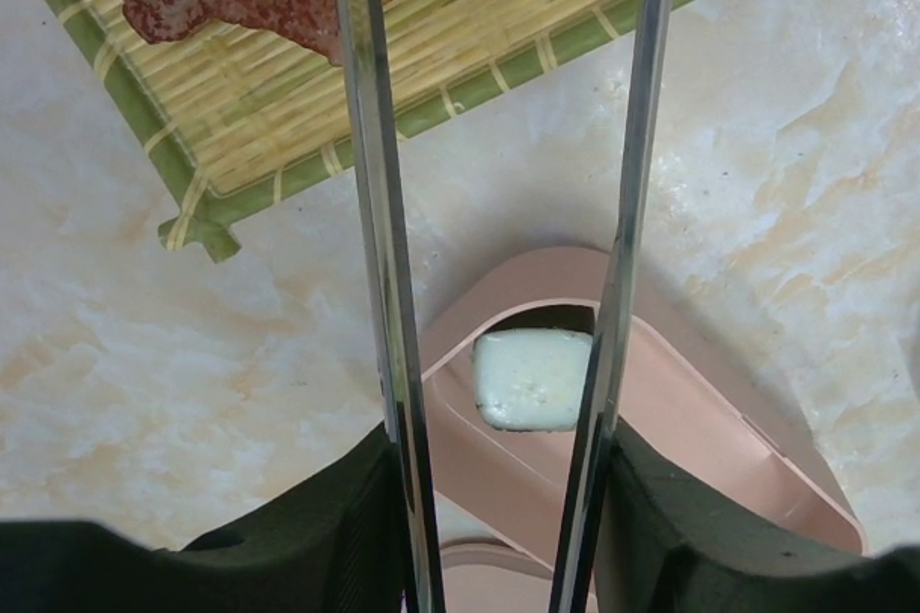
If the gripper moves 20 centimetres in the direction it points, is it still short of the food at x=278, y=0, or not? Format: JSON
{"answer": false}
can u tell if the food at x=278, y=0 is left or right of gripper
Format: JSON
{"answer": "left"}
